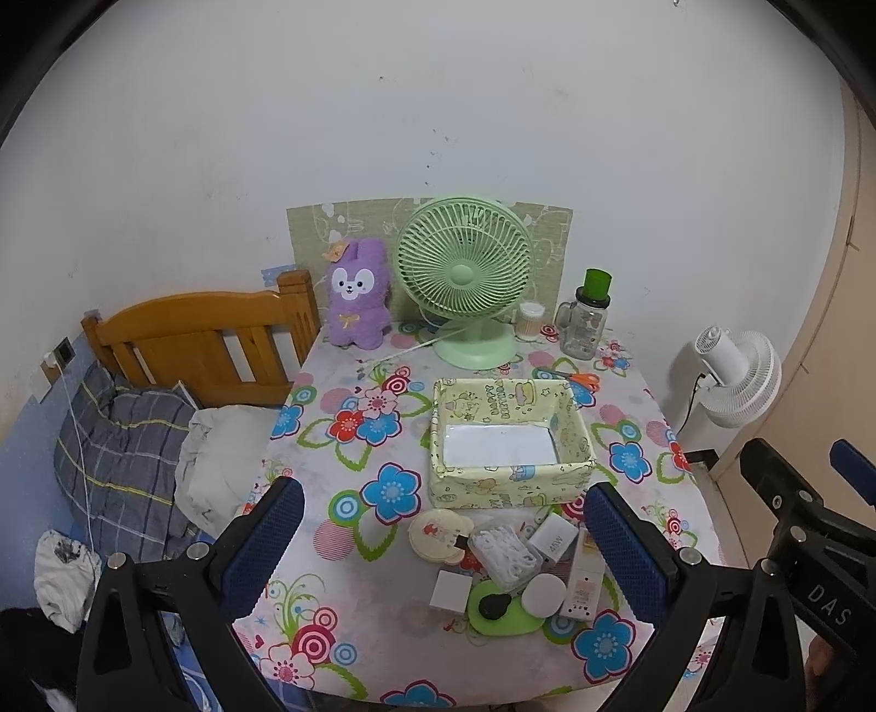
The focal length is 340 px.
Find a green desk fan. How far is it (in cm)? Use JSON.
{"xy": [464, 253], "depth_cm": 44.8}
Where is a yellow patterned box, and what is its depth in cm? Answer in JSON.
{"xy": [503, 401], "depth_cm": 48.8}
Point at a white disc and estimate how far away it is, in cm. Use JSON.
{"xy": [542, 597], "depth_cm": 30.9}
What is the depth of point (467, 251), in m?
0.446
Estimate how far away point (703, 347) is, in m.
0.669
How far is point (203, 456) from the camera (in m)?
0.531
